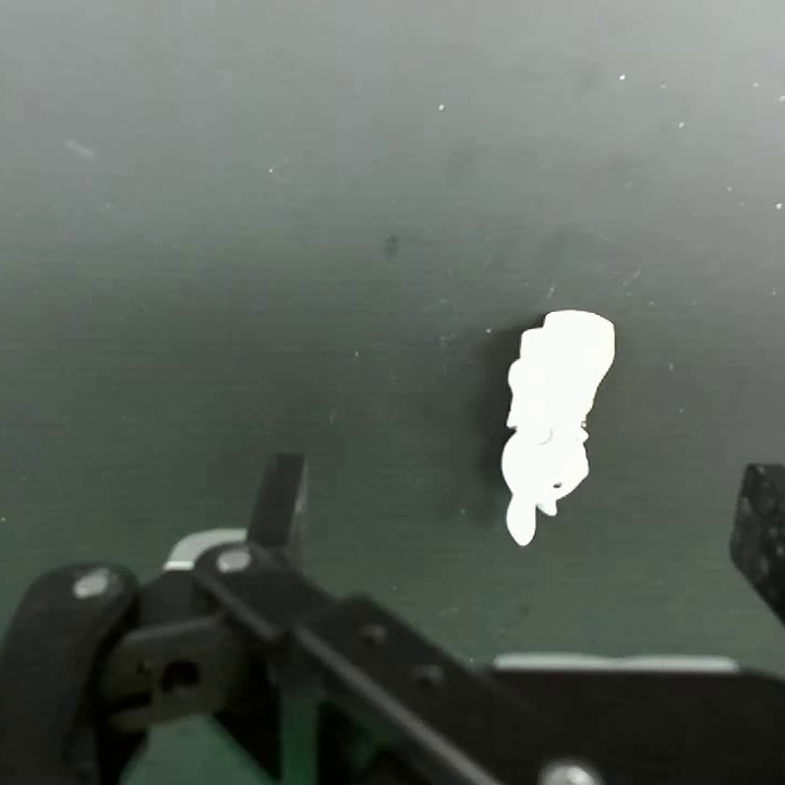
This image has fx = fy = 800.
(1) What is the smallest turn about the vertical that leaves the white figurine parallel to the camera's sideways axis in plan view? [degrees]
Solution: 82°.
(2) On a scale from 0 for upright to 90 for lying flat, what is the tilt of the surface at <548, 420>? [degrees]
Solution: 76°.
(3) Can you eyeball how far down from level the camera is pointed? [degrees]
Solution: 65°.
